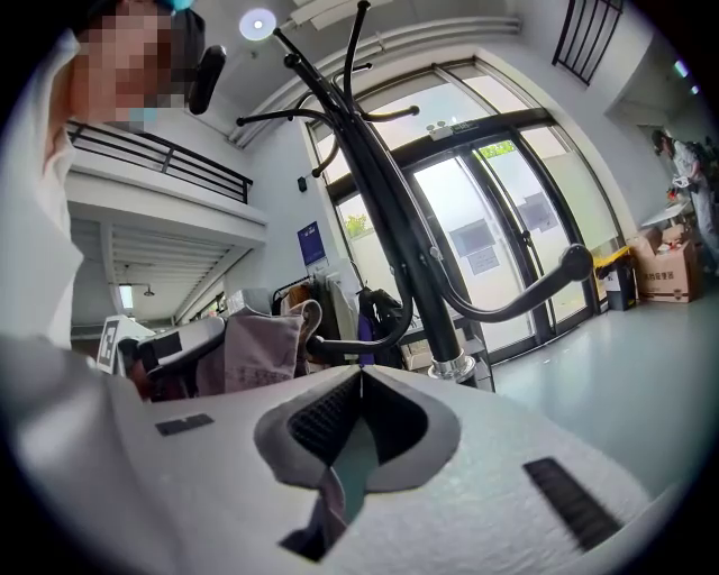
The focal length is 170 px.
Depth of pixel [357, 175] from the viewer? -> 19.9 cm
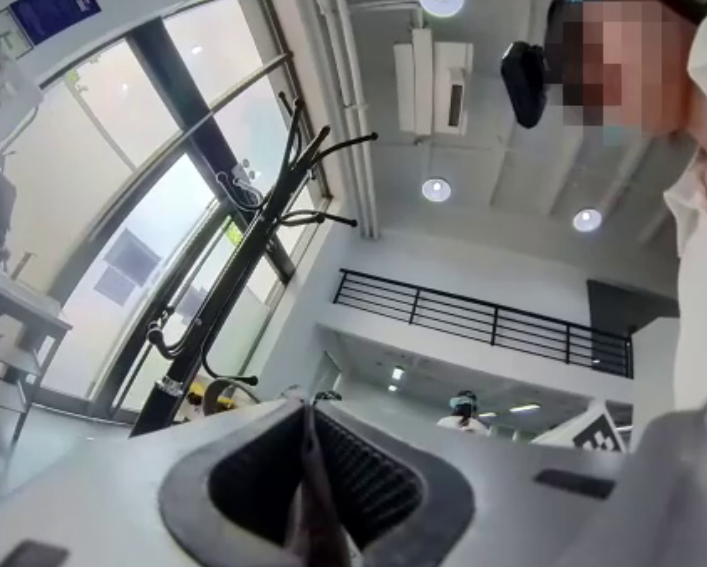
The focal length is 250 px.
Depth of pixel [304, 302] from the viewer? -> 394.7 cm
